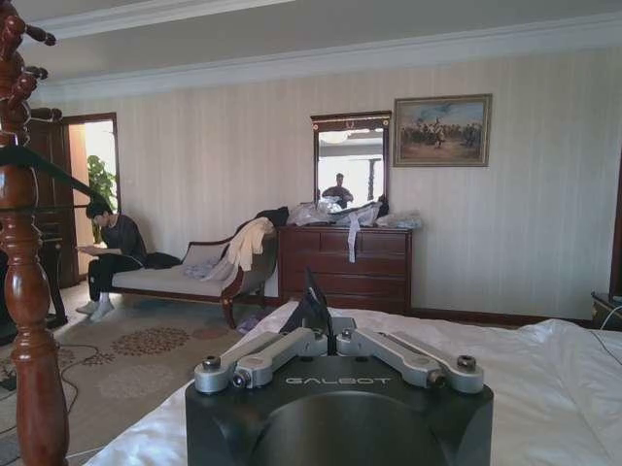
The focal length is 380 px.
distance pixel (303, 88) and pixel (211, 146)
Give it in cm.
115.9
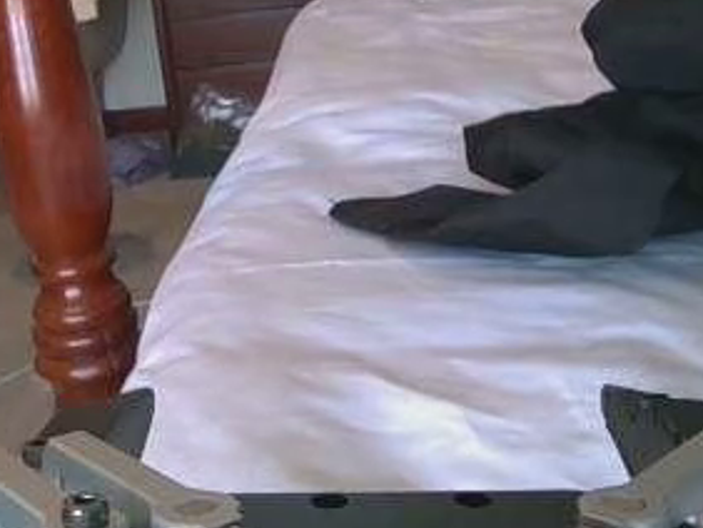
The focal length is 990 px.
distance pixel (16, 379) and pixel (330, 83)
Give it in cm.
112.7
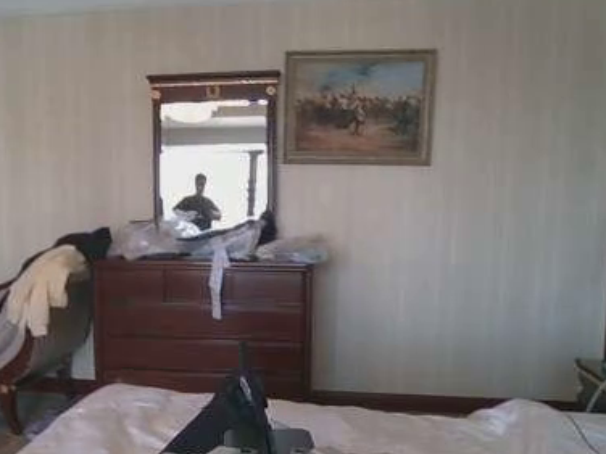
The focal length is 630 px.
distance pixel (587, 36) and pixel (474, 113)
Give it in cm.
66.6
